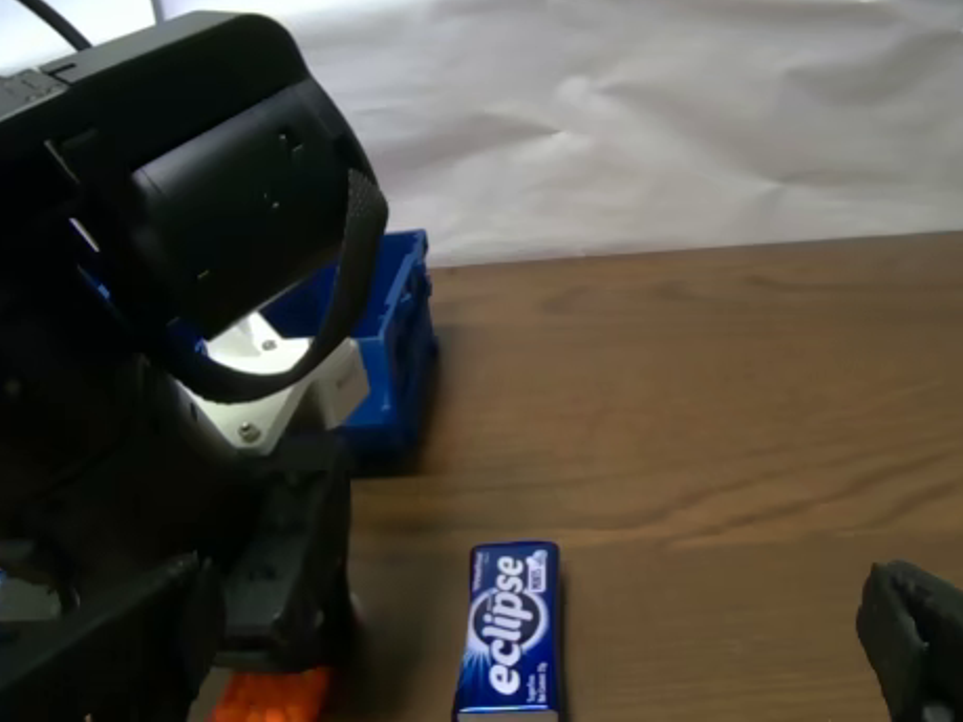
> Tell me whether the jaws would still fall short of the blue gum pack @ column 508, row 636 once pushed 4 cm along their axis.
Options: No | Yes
Yes
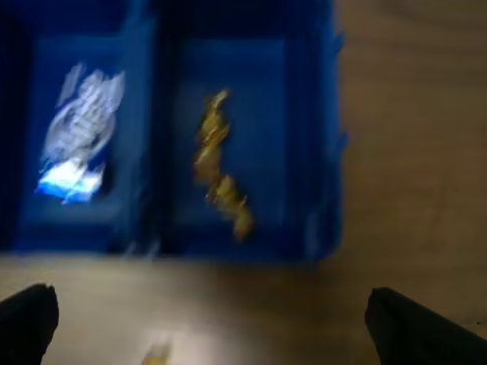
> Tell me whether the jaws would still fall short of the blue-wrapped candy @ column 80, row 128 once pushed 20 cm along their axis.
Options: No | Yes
No
